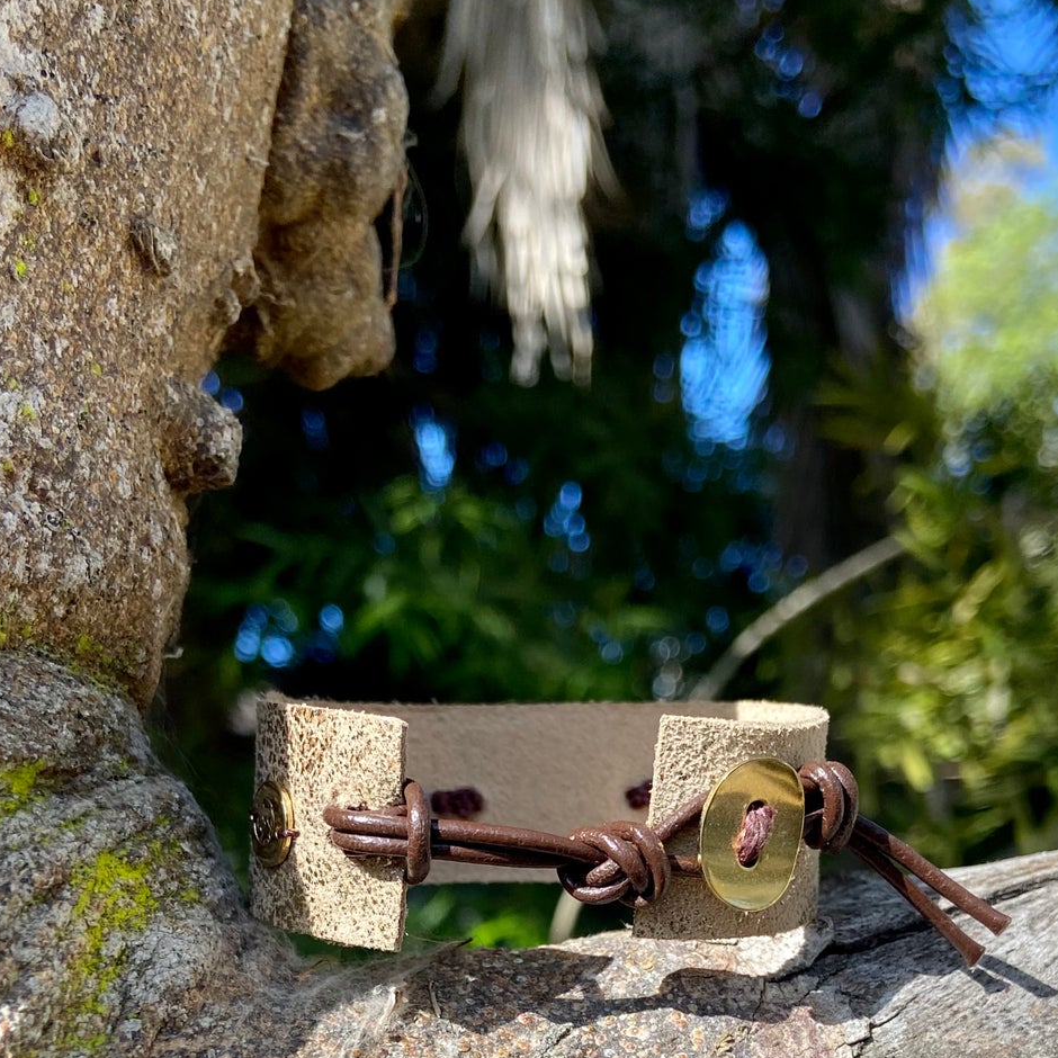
Please work out how wide the knotted leather cord at (648, 852) is.
Answer: 0.3 in
How far does the knotted leather cord at (648, 852) extend at its longest?
Answer: 3.0 in
is the cord knot at (619, 864) over 1 in wide
Answer: no
Hey, how wide's the bump on bark at (198, 440)?
Answer: 0.4 in
Can you tell how far the cord knot at (619, 864) is from the camera?
Answer: 9.0 in
